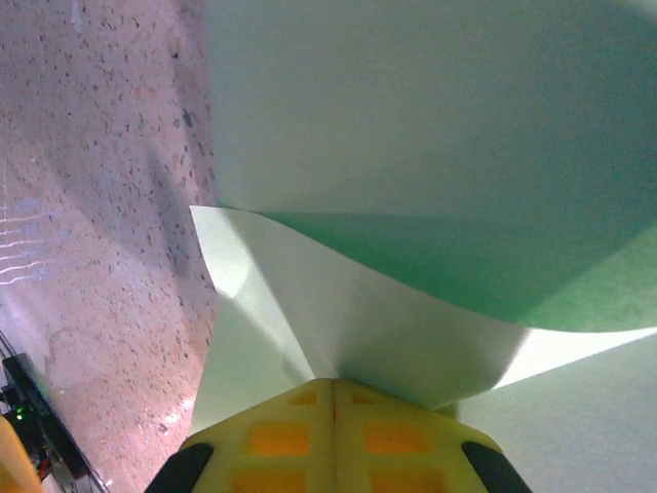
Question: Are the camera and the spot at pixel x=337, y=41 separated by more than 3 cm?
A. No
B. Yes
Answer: B

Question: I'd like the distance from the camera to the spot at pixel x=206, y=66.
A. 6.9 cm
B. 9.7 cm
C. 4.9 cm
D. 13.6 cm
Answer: B

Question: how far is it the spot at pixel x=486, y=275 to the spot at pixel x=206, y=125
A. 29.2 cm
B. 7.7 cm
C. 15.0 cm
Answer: B

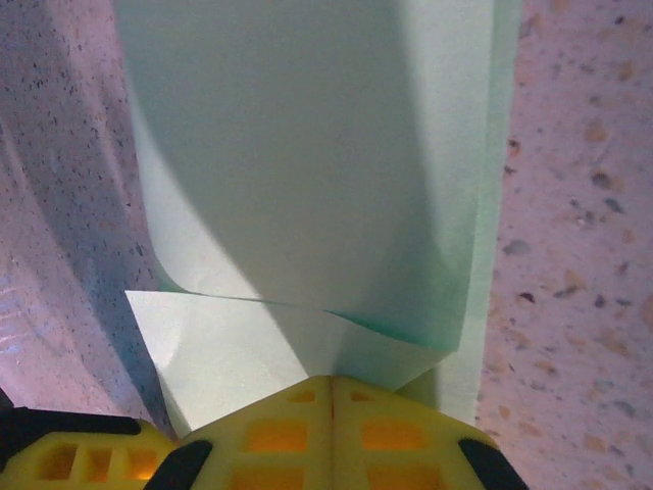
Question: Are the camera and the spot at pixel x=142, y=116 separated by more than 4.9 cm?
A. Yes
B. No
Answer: A

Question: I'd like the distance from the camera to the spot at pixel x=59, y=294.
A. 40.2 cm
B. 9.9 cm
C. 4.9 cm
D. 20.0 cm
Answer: D

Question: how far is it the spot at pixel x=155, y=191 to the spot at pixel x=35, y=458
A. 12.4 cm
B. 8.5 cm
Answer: B

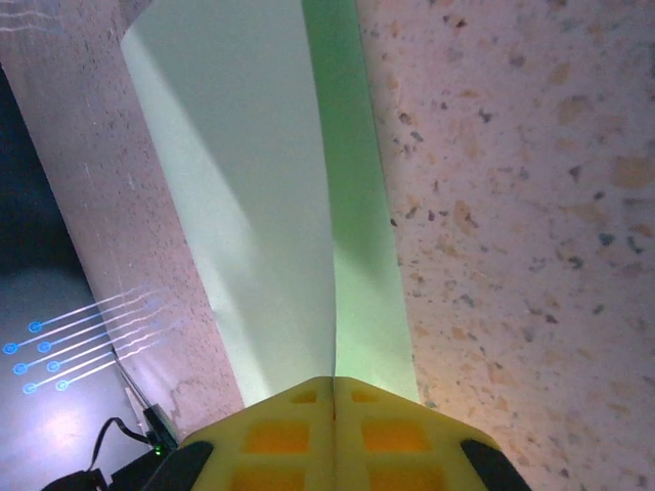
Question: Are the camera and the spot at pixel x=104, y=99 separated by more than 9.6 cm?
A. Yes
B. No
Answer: A

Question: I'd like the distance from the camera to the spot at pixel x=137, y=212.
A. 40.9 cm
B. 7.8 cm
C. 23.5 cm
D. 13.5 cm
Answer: C

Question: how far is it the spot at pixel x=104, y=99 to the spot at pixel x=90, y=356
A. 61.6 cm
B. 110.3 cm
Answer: A

